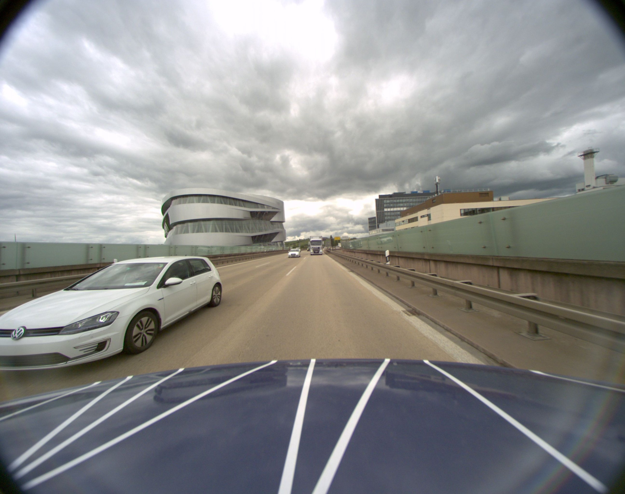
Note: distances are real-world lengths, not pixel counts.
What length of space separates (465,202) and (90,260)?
81.0 m

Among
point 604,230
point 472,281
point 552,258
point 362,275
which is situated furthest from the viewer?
point 362,275

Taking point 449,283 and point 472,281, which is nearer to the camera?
point 472,281

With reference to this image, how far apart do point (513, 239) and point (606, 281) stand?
168 cm

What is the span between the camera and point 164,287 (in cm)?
417

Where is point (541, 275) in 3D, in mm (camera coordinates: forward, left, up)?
(3830, -3975, -448)

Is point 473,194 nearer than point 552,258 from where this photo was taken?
No

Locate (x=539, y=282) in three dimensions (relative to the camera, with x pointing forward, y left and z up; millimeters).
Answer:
(4027, -4145, -596)

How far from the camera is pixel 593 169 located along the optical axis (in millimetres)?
72856

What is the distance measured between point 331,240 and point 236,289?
6079cm

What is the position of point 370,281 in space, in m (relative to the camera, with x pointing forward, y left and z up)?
(9.91, -2.58, -1.43)

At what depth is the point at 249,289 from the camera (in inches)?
363

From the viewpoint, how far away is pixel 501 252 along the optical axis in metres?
4.88

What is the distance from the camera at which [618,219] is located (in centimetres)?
294

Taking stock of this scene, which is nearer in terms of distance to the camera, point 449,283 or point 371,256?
point 449,283

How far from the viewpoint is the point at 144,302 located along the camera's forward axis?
143 inches

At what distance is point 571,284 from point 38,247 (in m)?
15.8

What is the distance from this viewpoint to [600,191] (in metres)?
68.6

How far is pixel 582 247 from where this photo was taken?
3366mm

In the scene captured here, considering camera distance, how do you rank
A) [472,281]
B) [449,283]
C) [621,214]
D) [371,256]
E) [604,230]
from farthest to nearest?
1. [371,256]
2. [449,283]
3. [472,281]
4. [604,230]
5. [621,214]

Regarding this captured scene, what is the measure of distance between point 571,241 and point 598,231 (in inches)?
13.7

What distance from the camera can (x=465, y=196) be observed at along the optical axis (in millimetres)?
68697

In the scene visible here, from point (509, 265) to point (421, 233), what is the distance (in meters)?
3.84
